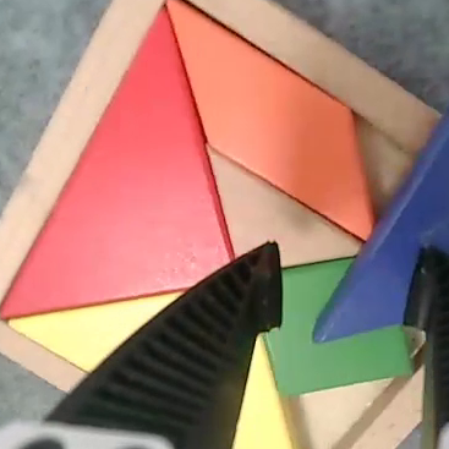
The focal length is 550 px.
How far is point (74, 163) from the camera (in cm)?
14.5
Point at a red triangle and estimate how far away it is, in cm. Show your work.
Position in the image: (133, 229)
Opposite edges: (80, 162), (228, 241)
Size in the image = √((228 − 80)² + (241 − 162)²) = 168 px
Real size ≈ 4.4 cm
Depth = focal length × real size ÷ size in the image = 550 × 4.4 ÷ 168 = 14.4 cm
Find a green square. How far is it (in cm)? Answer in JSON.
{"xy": [307, 367], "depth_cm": 14.8}
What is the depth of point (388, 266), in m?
0.133
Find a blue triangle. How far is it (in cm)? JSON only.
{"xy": [441, 208], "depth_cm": 12.7}
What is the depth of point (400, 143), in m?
0.129
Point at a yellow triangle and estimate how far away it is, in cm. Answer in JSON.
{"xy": [85, 334], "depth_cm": 15.9}
